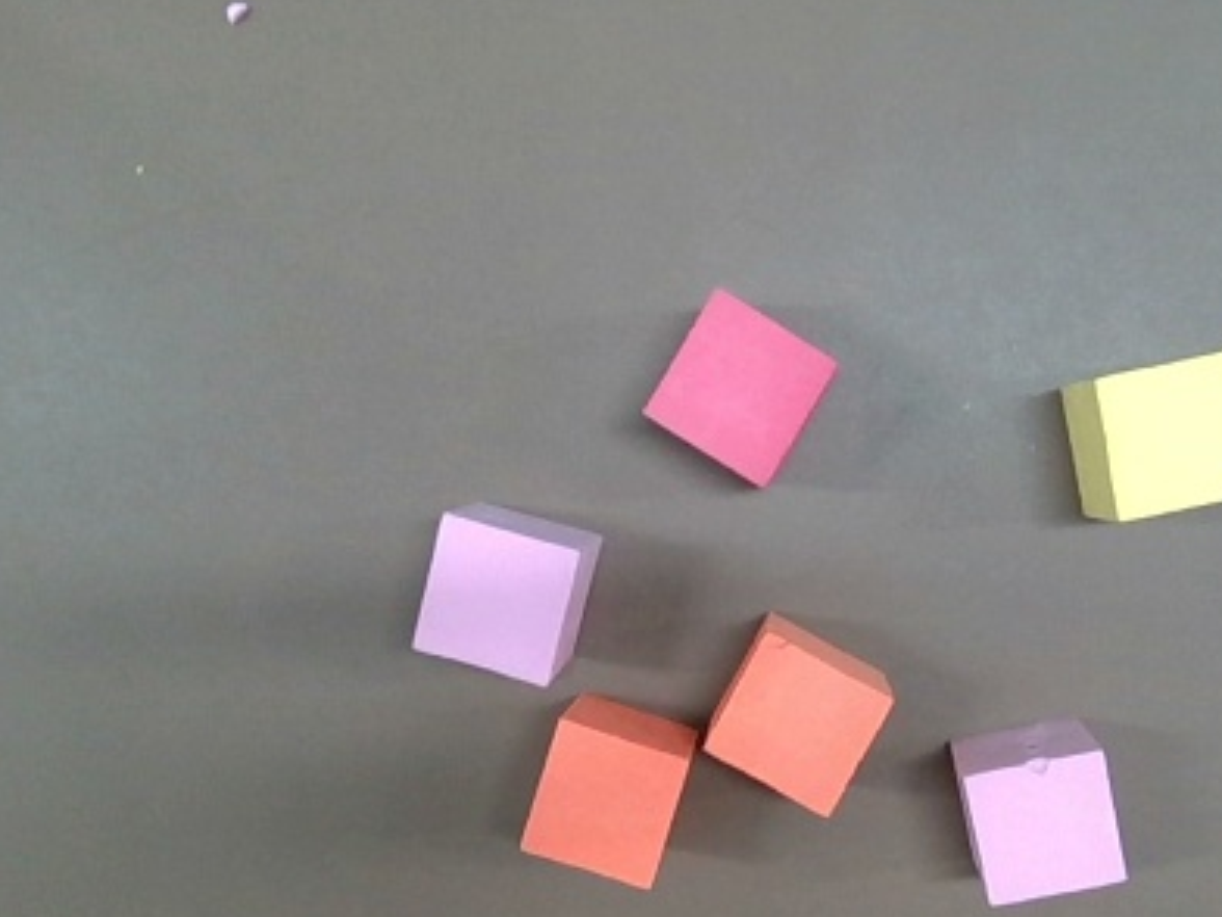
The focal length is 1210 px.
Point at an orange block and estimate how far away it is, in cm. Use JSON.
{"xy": [802, 712], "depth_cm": 50.7}
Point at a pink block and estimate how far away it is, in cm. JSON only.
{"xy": [740, 394], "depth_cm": 49.2}
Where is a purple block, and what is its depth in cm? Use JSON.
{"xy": [1036, 778], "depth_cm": 50.9}
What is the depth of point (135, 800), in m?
0.580
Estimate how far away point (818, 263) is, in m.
0.537
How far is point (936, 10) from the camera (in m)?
0.519
